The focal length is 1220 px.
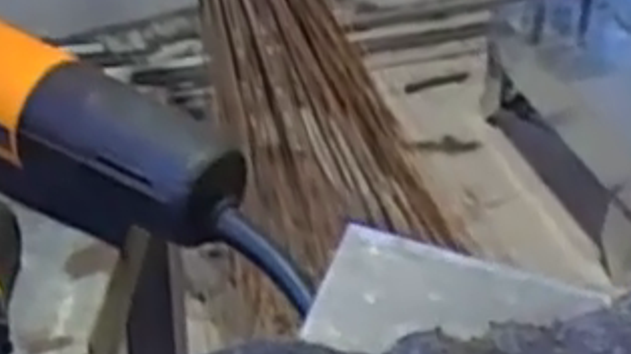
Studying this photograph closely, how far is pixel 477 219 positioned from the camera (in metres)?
1.472

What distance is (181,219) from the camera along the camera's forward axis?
1.788 ft

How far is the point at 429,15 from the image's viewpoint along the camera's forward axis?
1.840 m

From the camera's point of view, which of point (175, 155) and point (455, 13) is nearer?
point (175, 155)

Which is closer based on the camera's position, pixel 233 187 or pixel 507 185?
pixel 233 187

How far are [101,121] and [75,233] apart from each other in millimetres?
58

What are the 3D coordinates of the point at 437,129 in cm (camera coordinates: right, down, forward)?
(16.1, -6.3, 160.1)

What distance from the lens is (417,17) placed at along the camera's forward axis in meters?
1.825

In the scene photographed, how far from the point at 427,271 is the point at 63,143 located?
208mm

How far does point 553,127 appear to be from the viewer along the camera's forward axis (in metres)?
1.568

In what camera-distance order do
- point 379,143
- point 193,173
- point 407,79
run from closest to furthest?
point 193,173
point 379,143
point 407,79

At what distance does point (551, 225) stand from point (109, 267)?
0.985 metres

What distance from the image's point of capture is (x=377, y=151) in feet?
4.334

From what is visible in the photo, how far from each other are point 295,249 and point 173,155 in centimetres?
85.4

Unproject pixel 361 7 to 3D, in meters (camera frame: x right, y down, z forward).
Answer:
(0.070, -0.261, 1.856)

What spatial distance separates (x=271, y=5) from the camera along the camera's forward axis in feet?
4.061

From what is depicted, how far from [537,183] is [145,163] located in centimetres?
104.2

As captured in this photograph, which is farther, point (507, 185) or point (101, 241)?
point (507, 185)

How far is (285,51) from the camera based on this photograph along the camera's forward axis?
4.217ft

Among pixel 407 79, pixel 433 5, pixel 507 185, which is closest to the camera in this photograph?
pixel 507 185

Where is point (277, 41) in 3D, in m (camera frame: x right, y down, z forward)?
(-0.040, -0.142, 1.267)

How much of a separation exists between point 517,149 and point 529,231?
14.2 centimetres

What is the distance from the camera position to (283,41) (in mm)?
1268
